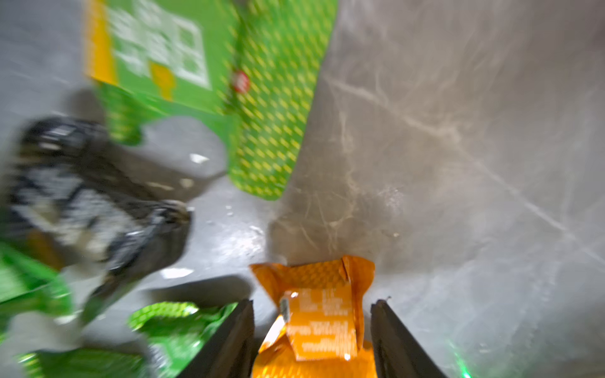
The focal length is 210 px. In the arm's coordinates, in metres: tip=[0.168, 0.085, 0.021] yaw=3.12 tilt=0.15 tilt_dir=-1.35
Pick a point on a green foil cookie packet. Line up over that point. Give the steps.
Green foil cookie packet: pixel (219, 62)
Going straight down, the gripper lands at: (307, 310)
Error right in the image ≈ -0.029 m
Error up in the image ≈ 0.092 m
Image right, in the arm's axes = (cos(yaw), sin(yaw)) = (cos(3.12), sin(3.12)) = (-1.000, 0.022)
Image up, in the arm's axes = (-sin(yaw), cos(yaw)) = (-0.022, -1.000)
Move = error right · image right + error up · image up = -0.029 · (-1.000, 0.022) + 0.092 · (-0.022, -1.000) = (0.027, -0.093) m
Target = tip + move = (0.168, 0.085) + (0.027, -0.093) = (0.195, -0.008) m
Length of the move = √(0.027² + (-0.093)²) = 0.097 m
Lined up to begin with (within 0.02 m)? 0.097 ≥ 0.02, so no
